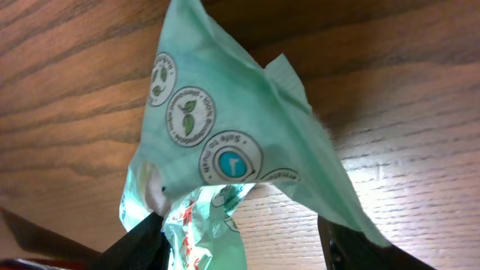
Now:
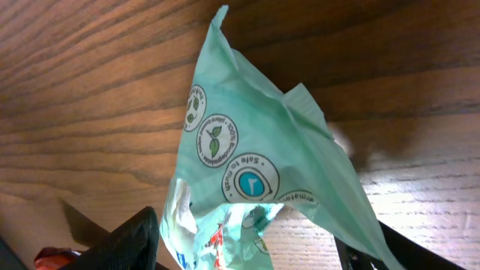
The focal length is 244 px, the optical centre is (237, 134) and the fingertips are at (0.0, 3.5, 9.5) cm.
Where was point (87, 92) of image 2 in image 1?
[2, 82]
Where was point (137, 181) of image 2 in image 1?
[76, 175]
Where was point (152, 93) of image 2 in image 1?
[73, 77]
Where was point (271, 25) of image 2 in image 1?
out of view
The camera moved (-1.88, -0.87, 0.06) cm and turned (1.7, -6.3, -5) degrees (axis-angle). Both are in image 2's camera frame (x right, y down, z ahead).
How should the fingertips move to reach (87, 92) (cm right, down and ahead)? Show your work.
Match in image 1: (2, 82)
Lens distortion: small
With the camera's turn undone = (2, 82) rotated by (-1.7, 6.3, 5) degrees = (55, 77)
Disparity in x = 55 - 87 = -32 px
Pixels from centre = 55 - 237 = -182 px
Depth = (focal length · move right - pixels from centre · move ahead) / disparity = (244 · (-1.88) - (-182) · 0.06) / (-32) = (-458.72 - (-10.92)) / (-32) = -447.8 / (-32) = 14.0 cm
Right of the camera = (x - centre x) · depth / focal length = (87 - 237) · 14.0 / 244 = -8.6 cm
Down from the camera = (y - centre y) · depth / focal length = (92 - 134) · 14.0 / 244 = -2.4 cm
Offset = (right, down, depth) - fingertips = (-8.6, -2.4, 14.0) - (0.0, 3.5, 9.5) = (-8.6, -5.9, 4.5) cm
Between the fingers? no
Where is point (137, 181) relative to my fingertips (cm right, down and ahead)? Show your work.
Match in image 1: (76, 175)
Lens distortion: small
With the camera's turn undone = (76, 175) rotated by (-1.7, 6.3, 5) degrees = (108, 167)
Disparity in x = 108 - 137 = -29 px
Pixels from centre = 108 - 237 = -129 px
Depth = (focal length · move right - pixels from centre · move ahead) / disparity = (244 · (-1.88) - (-129) · 0.06) / (-29) = (-458.72 - (-7.74)) / (-29) = -450.98 / (-29) = 15.6 cm
Right of the camera = (x - centre x) · depth / focal length = (137 - 237) · 15.6 / 244 = -6.4 cm
Down from the camera = (y - centre y) · depth / focal length = (181 - 134) · 15.6 / 244 = 3.0 cm
Offset = (right, down, depth) - fingertips = (-6.4, 3.0, 15.6) - (0.0, 3.5, 9.5) = (-6.4, -0.5, 6.1) cm
Between the fingers? no
